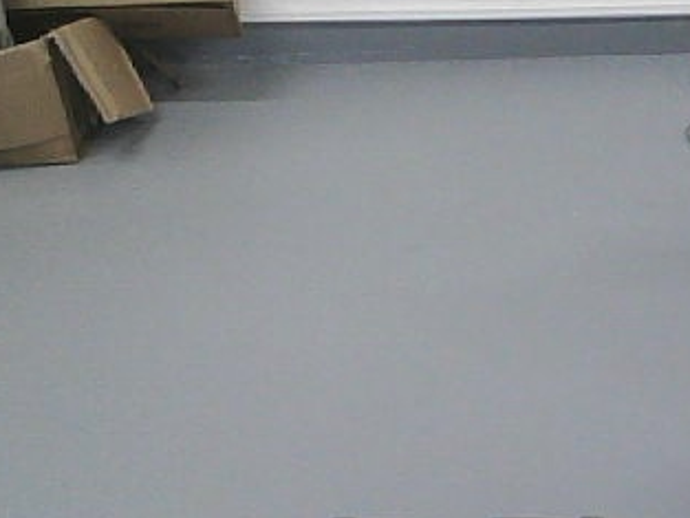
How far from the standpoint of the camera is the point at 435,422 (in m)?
1.584

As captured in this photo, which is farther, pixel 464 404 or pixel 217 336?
pixel 217 336

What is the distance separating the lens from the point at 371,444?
1.547m

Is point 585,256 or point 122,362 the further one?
point 585,256

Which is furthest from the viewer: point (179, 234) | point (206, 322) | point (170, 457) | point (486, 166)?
point (486, 166)

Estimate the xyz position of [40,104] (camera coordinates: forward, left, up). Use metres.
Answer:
(2.309, 0.603, 0.307)

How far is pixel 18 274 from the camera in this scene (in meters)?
2.001

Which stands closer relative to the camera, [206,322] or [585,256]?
[206,322]

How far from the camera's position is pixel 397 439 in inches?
61.18

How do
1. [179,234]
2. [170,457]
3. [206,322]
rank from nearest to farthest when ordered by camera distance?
[170,457] < [206,322] < [179,234]

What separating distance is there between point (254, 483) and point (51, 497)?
0.263 m

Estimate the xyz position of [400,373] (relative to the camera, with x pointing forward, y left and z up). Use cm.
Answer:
(169.0, -8.5, -17.8)

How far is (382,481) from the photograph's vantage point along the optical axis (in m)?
1.478

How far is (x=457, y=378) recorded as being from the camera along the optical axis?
167.7cm

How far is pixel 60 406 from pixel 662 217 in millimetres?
1162

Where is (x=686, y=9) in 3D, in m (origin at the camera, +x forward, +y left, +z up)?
(2.798, -0.882, 0.646)

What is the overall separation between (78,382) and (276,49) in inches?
53.86

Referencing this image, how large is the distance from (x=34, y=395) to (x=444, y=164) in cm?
101.3

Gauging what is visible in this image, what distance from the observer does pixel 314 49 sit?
2852mm

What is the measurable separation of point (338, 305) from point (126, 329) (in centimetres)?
34.5

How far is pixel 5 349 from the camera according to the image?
1797 millimetres

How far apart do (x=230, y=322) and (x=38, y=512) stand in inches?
18.90

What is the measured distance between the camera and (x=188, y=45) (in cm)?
285.3
